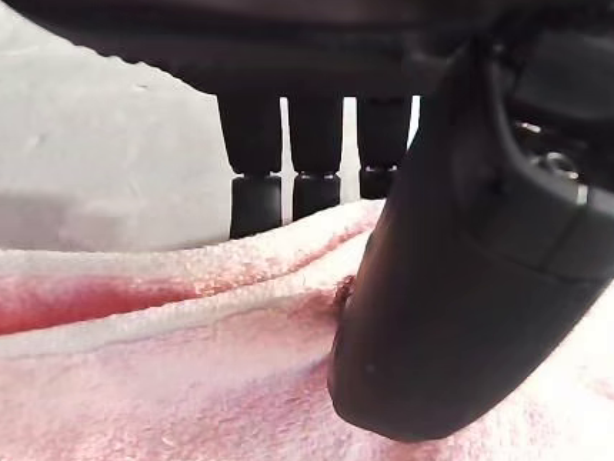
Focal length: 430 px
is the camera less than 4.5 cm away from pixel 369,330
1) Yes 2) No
2) No
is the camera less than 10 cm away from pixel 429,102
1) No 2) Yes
2) Yes
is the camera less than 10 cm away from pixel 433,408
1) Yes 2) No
1) Yes
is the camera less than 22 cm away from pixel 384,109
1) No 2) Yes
2) Yes
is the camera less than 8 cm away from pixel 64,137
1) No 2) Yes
1) No
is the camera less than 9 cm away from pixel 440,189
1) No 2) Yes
2) Yes
